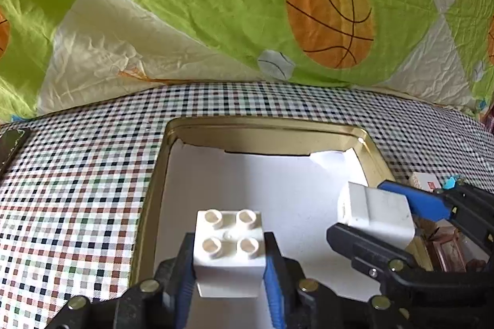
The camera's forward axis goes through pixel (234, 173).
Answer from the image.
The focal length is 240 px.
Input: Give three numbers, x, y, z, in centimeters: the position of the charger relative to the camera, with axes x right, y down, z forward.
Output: (8.5, 2.0, 12.1)
